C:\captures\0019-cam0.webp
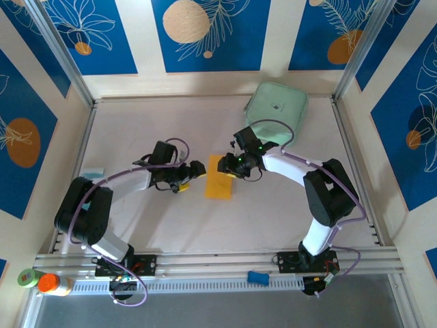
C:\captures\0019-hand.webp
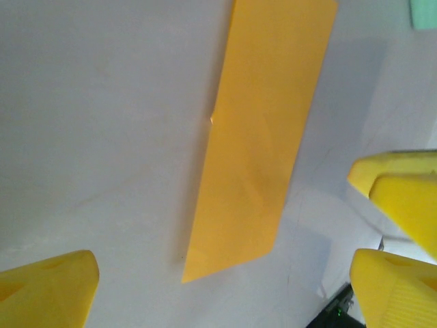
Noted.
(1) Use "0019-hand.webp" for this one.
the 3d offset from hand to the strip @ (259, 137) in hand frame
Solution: 2.5 centimeters to the right, 0.8 centimeters up and 10.6 centimeters forward in the hand's frame.
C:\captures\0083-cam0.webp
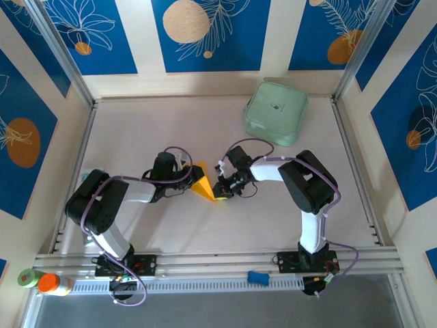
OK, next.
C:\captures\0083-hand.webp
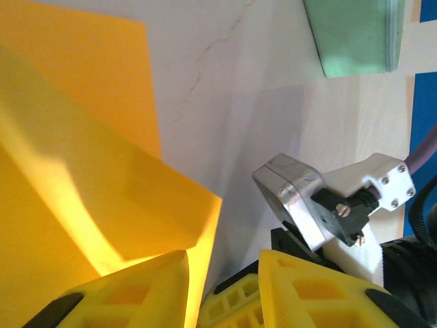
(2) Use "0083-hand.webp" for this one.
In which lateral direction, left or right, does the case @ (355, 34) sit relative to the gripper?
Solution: Confirmed: right.
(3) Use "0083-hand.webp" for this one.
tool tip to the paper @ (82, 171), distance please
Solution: Around 6.0 centimeters, I'd say.
